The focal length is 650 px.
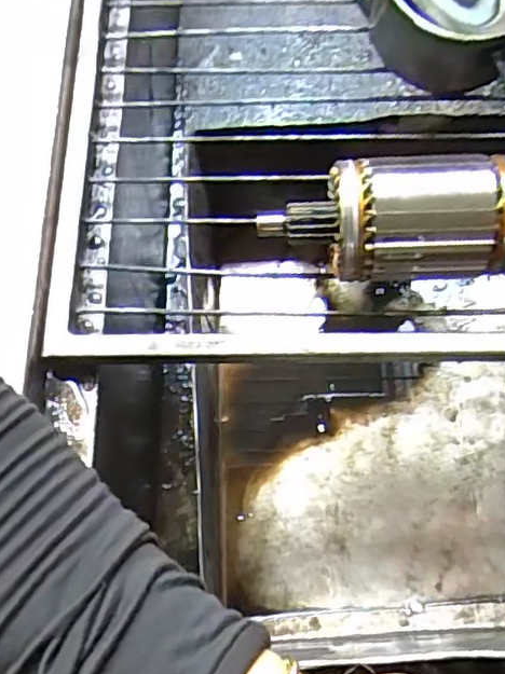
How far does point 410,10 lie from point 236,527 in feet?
1.138

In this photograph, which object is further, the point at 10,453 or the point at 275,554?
the point at 275,554

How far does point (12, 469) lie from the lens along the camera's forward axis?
0.761 feet

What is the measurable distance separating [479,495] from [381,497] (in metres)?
0.072

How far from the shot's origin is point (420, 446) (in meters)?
0.483

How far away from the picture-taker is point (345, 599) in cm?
44.9

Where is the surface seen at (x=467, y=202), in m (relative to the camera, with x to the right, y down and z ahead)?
(0.098, -0.061, 0.296)

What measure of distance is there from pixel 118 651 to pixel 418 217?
21.2cm

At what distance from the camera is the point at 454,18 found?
341mm

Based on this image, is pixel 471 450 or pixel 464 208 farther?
pixel 471 450

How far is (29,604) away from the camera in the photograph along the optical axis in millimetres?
217

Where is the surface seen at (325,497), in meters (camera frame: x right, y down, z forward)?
(0.054, 0.119, 0.475)

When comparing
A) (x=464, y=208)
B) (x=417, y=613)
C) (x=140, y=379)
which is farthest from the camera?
(x=140, y=379)

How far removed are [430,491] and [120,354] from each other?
10.52 inches

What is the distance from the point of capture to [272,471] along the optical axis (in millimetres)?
482

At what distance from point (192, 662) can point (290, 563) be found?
0.254m

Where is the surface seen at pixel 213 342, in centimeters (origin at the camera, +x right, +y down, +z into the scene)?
(-1.9, 0.3, 32.1)

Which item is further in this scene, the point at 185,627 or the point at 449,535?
the point at 449,535

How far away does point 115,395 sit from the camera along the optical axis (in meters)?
0.511

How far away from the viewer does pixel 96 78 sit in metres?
0.395

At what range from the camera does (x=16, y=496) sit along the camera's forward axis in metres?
0.229

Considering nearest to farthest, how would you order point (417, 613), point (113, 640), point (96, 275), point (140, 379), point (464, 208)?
point (113, 640)
point (464, 208)
point (96, 275)
point (417, 613)
point (140, 379)

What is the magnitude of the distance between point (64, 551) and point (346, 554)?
28.3 cm
